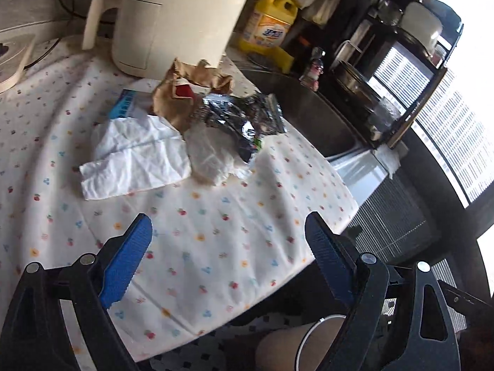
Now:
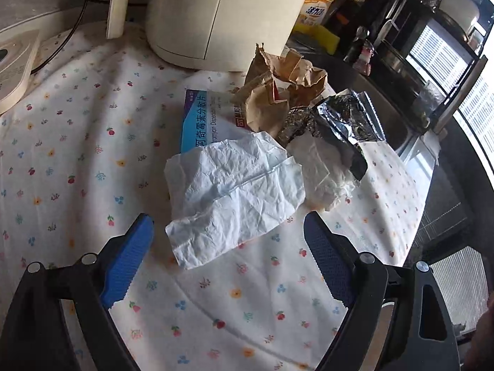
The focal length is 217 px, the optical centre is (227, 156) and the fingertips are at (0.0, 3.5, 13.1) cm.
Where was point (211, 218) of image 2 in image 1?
[108, 165]
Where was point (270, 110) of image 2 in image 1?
[173, 104]
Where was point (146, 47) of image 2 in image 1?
[108, 58]
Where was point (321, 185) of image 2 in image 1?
[207, 162]
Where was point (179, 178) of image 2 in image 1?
[96, 139]
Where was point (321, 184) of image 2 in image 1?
[207, 161]
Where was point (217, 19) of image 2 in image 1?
[155, 39]
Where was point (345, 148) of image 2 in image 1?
[234, 135]
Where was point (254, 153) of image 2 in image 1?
[146, 127]
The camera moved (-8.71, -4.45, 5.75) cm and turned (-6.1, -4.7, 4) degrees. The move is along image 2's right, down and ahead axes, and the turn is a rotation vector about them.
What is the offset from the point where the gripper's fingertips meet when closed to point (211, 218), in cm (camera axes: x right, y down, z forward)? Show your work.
Same point in image 1: (108, 165)
Lens distortion: too large to triangulate
Depth by eye: about 13.5 cm
Right of the camera = (x - centre x) * depth / focal length = (211 - 227) * 13.5 / 217 = -1.0 cm
Down from the camera = (y - centre y) * depth / focal length = (218 - 156) * 13.5 / 217 = 3.9 cm
From the fingertips = (right, down, depth) - fingertips = (-1.0, 3.9, 13.5) - (0.0, 3.5, 13.1) = (-1.0, 0.4, 0.4) cm
Between the fingers? yes
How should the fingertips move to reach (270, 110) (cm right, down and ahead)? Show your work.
Same point in image 1: (173, 104)
Lens distortion: small
Corrected for the turn = (173, 104) rotated by (6.1, 4.7, -4) degrees = (186, 83)
Disparity in x = 186 - 270 = -84 px
Pixels from centre = 186 - 227 = -41 px
Depth = (focal length * move right - pixels from centre * move ahead) / disparity = (217 * (-8.71) - (-41) * 5.75) / (-84) = (-1890.07 - (-235.75)) / (-84) = -1654.32 / (-84) = 19.7 cm
Right of the camera: about 4.1 cm
Down from the camera: about -4.3 cm
From the fingertips = (right, down, depth) - fingertips = (4.1, -4.3, 19.7) - (0.0, 3.5, 13.1) = (4.1, -7.8, 6.6) cm
Between the fingers? no
